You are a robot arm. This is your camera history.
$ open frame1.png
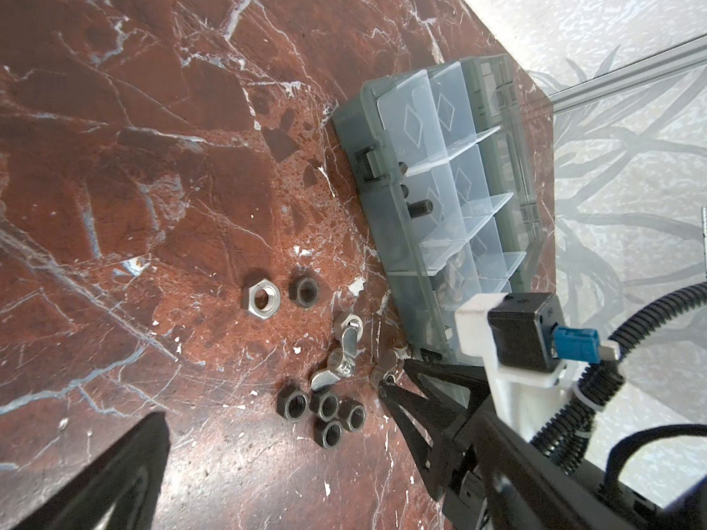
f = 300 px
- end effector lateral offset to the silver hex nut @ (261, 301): Left: 43mm.
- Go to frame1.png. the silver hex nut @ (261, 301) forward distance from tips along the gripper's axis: 121mm.
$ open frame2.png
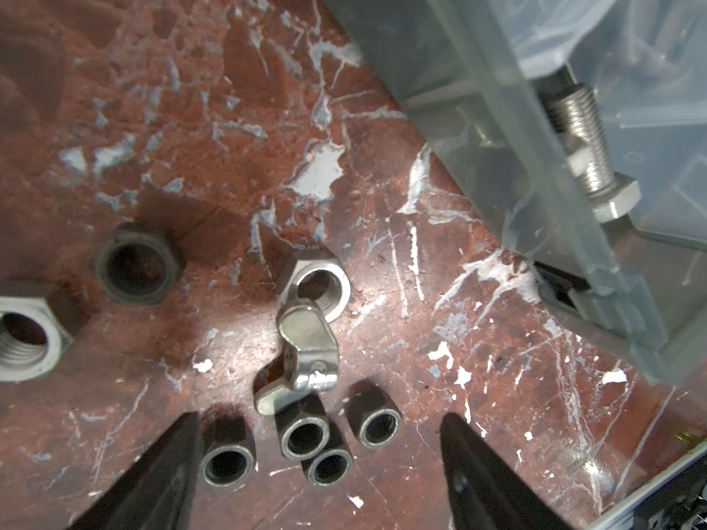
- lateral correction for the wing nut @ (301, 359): Left: 7mm.
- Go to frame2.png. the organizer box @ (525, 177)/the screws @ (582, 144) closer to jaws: The organizer box.
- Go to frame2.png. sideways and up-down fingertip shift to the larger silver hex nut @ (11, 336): Left: 92mm, up: 28mm.
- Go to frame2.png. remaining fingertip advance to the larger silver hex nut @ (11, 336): 11mm.
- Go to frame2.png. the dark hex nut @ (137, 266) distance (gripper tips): 76mm.
